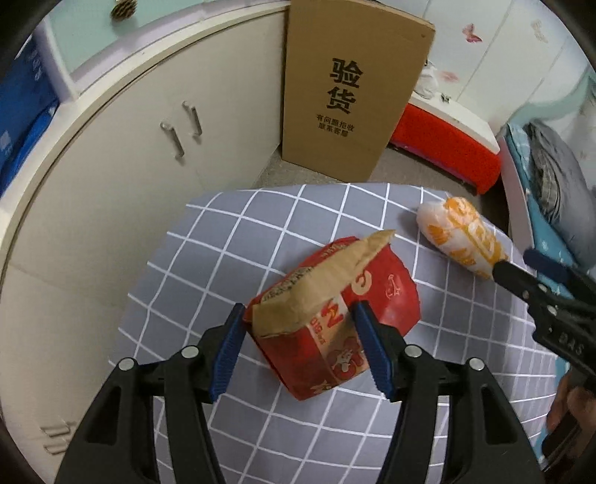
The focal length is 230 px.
- Quick one: depth of the red paper bag seen at column 343, row 310? (in millimetres) Leave out the unit.
= 118
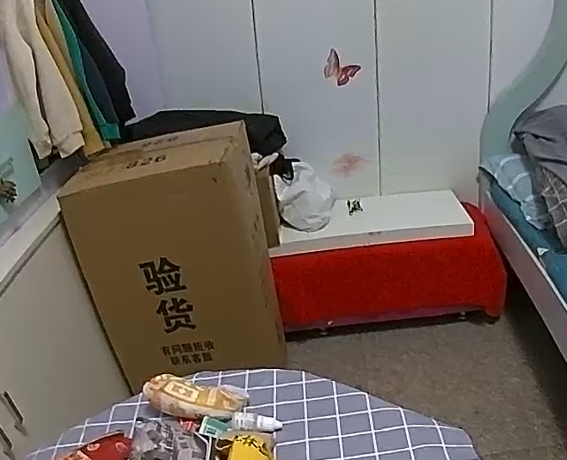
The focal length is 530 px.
- Quick one: depth of pixel column 284, row 53? (in millimetres) Leave out the unit.
= 1763
